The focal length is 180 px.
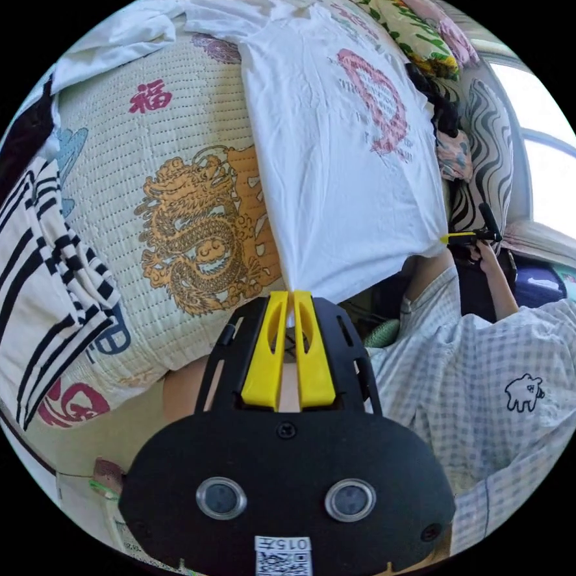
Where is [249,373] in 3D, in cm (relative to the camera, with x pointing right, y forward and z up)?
(-1.6, 7.0, -3.5)

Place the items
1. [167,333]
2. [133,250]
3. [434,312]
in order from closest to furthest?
[133,250] → [167,333] → [434,312]

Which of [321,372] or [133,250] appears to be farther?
[133,250]

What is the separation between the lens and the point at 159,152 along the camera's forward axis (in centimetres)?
11.9

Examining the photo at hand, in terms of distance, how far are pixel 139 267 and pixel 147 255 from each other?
0.014 meters

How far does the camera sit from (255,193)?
17.2cm

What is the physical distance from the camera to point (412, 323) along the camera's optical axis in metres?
0.395

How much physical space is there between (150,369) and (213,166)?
0.222m

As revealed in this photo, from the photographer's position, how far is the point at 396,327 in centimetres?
43.6

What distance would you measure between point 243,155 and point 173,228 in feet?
0.334

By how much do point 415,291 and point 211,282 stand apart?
0.506m

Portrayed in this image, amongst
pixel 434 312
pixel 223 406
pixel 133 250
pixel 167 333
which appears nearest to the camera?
pixel 223 406

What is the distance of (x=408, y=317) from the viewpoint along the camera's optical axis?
0.422 meters

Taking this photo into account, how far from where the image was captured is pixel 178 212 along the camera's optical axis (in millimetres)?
144

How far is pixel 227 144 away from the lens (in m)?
0.147

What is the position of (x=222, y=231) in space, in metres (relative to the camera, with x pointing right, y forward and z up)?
(-0.063, 0.164, 0.054)

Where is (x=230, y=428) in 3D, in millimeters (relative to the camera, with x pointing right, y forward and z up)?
(-18, 46, -44)

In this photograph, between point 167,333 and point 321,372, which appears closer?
point 321,372

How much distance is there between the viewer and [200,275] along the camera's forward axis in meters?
0.163

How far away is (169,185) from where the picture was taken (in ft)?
0.440

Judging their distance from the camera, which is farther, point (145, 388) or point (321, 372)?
point (145, 388)

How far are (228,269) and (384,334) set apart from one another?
39.8 cm

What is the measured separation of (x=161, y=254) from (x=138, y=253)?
23 millimetres
